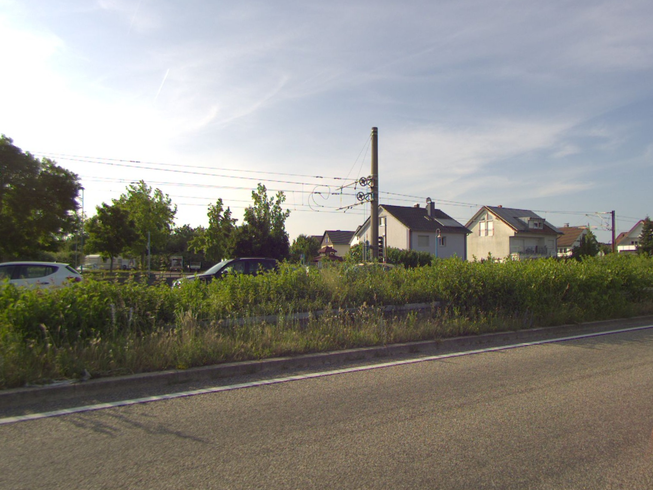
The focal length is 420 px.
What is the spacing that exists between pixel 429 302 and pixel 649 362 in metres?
3.28

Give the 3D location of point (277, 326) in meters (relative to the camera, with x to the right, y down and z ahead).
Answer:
(-0.72, 1.16, 6.24)

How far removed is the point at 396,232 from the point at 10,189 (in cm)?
3997

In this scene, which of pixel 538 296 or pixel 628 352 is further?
pixel 538 296

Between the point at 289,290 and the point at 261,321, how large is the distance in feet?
3.82

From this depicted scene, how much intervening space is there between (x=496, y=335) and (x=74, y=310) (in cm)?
662

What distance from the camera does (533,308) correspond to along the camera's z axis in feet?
28.2

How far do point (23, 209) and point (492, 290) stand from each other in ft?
89.9

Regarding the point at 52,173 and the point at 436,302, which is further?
the point at 52,173

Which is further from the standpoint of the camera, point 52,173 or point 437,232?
point 437,232

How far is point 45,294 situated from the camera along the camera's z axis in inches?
207

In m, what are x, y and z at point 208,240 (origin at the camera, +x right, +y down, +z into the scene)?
(-14.90, -0.53, 53.26)

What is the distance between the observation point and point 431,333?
6.91 metres

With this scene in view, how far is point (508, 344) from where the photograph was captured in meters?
6.87

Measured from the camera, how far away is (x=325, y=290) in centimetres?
775

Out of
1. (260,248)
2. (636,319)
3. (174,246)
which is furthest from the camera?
(174,246)

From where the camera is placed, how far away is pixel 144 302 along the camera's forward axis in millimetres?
6032

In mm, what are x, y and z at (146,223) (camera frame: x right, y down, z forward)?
(-21937, -2518, 51738)

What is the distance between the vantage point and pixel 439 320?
7293 mm

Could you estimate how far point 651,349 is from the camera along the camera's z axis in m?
6.70

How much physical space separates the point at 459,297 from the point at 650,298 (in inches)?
262

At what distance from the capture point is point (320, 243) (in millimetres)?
76392

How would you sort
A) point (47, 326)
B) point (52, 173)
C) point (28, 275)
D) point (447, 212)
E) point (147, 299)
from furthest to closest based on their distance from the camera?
point (447, 212)
point (52, 173)
point (28, 275)
point (147, 299)
point (47, 326)
